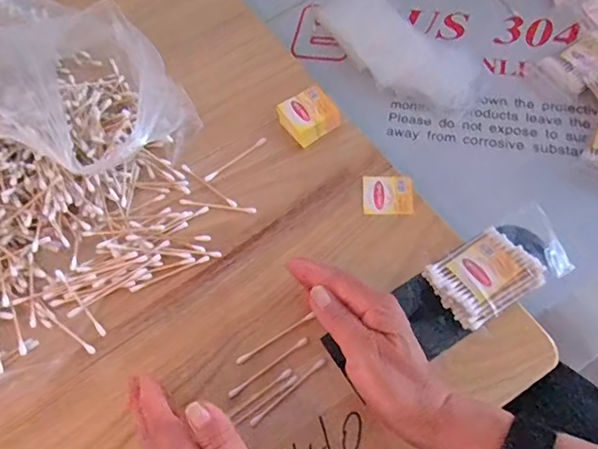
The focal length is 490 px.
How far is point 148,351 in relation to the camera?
39.4 centimetres

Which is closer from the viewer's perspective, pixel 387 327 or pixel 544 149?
pixel 387 327

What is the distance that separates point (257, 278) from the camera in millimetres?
416

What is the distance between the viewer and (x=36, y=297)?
0.413 meters

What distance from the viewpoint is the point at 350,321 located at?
321 mm

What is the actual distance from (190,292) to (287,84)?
0.238 meters

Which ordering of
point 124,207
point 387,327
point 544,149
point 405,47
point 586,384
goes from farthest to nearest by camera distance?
point 405,47 > point 544,149 > point 124,207 > point 586,384 > point 387,327

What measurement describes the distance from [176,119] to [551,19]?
0.455 meters

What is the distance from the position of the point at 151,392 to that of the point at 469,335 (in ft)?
0.776

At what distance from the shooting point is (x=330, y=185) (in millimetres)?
452

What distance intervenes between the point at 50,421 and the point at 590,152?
0.545 meters

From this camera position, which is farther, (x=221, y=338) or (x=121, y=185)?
(x=121, y=185)

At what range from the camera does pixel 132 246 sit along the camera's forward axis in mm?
423

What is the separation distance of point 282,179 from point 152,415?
232 millimetres

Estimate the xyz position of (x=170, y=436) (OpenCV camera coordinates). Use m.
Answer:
(-0.078, 0.129, 0.299)

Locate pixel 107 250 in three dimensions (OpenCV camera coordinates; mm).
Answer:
(-164, 22, 422)

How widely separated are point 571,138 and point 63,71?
0.542 meters

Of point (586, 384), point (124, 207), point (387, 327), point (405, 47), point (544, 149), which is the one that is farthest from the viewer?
point (405, 47)

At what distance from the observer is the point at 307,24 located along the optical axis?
2.013 ft

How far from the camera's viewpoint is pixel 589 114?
1.696 ft

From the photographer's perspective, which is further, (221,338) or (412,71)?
(412,71)

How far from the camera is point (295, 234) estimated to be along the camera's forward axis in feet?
1.411

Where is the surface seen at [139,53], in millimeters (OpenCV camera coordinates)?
(-156, -167, 482)
